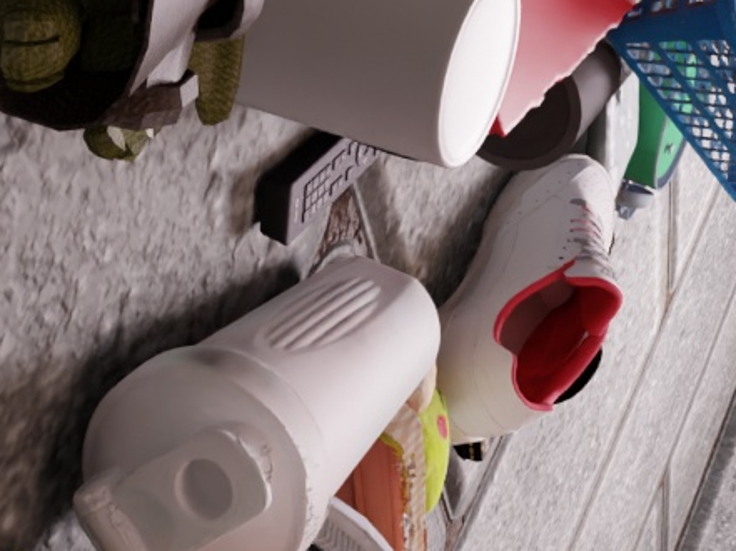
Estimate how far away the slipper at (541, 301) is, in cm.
109.0
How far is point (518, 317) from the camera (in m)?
0.908
